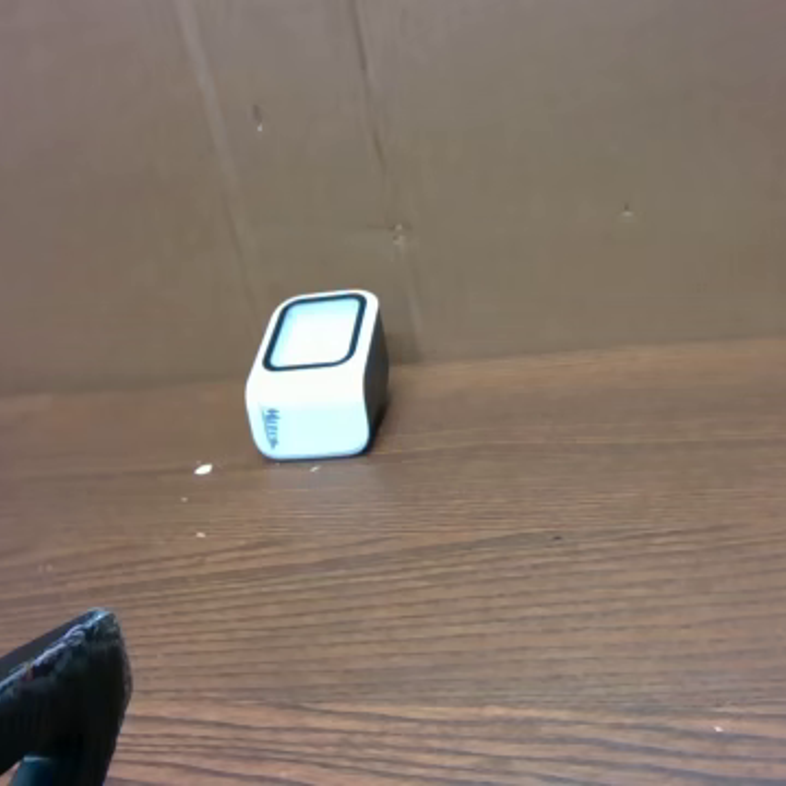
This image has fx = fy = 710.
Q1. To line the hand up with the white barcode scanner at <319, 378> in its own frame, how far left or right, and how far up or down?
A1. Move the gripper 4.2 in to the left and 5.1 in down.

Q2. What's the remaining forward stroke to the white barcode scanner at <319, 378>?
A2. About 15.2 in.

